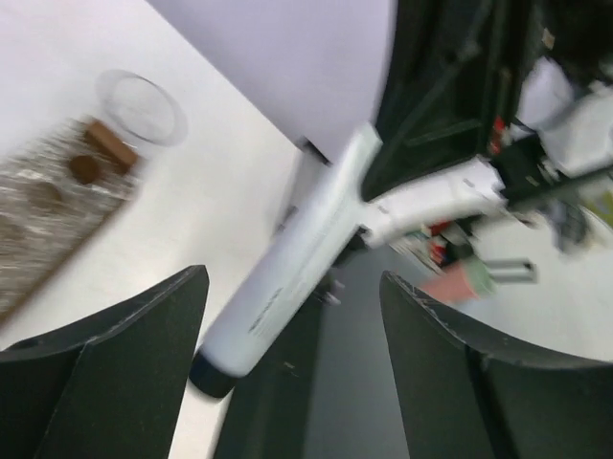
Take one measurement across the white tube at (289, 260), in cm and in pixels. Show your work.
True size: about 3.0 cm
Edges: (270, 246), (317, 281)
Size in the image = sqrt((317 - 270)^2 + (281 - 246)^2) = 59 px
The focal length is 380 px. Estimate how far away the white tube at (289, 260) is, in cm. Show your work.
Depth = focal length * true size / size in the image = 380 * 3.0 / 59 = 19.3 cm
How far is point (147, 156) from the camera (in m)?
0.498
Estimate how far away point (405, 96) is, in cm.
19.4
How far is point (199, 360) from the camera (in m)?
0.184
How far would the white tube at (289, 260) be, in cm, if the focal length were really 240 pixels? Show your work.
Depth = focal length * true size / size in the image = 240 * 3.0 / 59 = 12.2 cm
